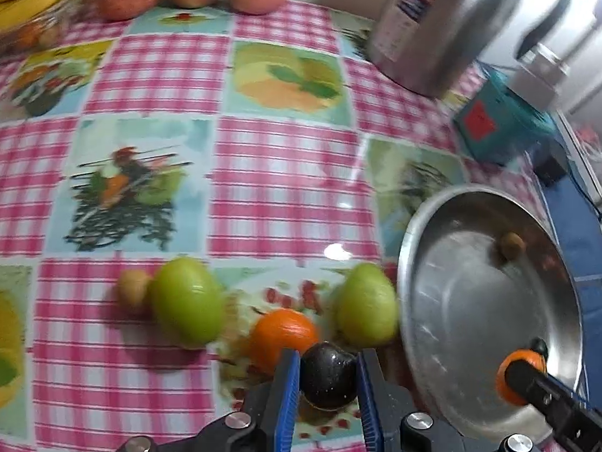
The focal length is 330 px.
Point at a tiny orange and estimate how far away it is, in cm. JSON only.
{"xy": [280, 329], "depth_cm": 17.2}
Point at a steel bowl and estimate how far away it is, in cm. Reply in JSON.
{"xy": [472, 305], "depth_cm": 26.1}
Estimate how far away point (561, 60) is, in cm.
21.4
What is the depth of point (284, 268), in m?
0.218
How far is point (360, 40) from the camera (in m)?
0.345
